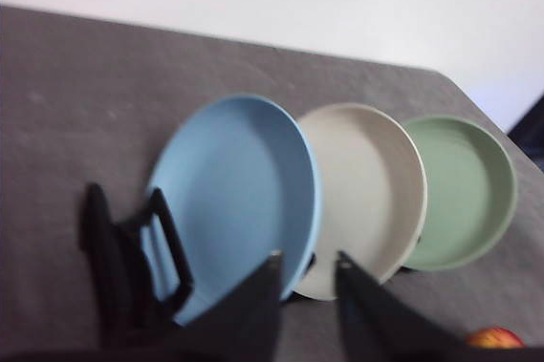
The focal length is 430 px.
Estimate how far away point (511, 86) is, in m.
1.390
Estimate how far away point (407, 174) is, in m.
0.405
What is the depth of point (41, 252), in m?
0.383
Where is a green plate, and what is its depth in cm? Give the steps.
Position in the image: (468, 167)
Opposite edges: (460, 118), (461, 264)
Apparent size = √((461 − 460)² + (264 − 118)²) = 146 px
Real size ≈ 17.9 cm
Depth = focal length × real size ÷ apparent size = 430 × 17.9 ÷ 146 = 52.7 cm
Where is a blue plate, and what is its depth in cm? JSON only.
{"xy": [237, 175], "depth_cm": 39.1}
